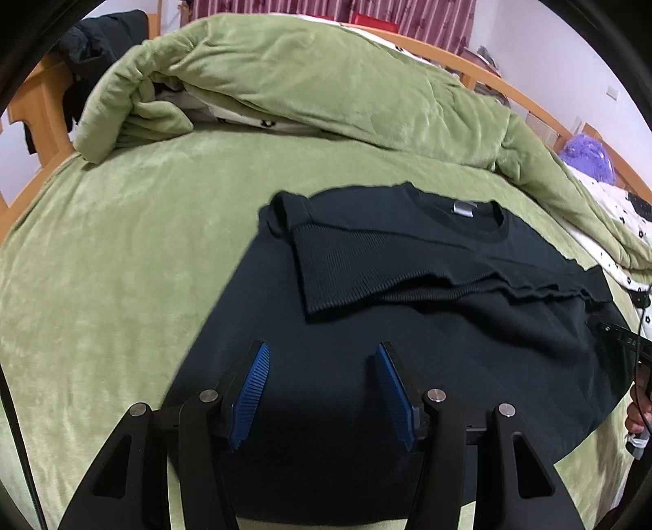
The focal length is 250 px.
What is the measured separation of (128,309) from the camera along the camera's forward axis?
16.6 centimetres

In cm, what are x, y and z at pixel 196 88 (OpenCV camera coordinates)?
(-22.4, -34.7, 30.2)

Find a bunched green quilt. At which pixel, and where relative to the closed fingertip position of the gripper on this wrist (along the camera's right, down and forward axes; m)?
(306, 82), offset (-0.026, -0.372, 0.188)

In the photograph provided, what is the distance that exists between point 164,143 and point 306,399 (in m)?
0.48

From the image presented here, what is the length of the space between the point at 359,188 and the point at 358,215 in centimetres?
5.5

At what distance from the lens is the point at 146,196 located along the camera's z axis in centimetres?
25.1

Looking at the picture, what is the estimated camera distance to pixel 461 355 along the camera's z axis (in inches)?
5.71

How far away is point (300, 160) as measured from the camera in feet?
1.05

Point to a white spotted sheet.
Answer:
[611,204]

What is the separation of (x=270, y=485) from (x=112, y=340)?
0.16 m

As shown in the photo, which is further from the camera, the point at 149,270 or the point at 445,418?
the point at 149,270

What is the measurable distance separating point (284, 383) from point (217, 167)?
0.29 metres

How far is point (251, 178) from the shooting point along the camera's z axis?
282 millimetres

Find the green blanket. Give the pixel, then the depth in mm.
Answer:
(122, 253), 197 mm

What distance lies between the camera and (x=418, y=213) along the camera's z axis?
25.8 centimetres

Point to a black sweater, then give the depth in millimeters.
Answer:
[428,326], 157 millimeters

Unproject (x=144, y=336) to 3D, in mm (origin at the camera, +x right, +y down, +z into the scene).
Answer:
(-138, 41, 156)

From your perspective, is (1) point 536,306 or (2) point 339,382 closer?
(2) point 339,382

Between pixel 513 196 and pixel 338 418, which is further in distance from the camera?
pixel 513 196

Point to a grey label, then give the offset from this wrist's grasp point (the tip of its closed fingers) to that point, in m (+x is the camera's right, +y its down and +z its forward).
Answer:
(463, 209), offset (0.191, -0.135, 0.158)

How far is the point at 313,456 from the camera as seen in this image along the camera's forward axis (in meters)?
0.11

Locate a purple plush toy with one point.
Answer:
[587, 157]

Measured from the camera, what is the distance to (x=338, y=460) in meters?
0.11
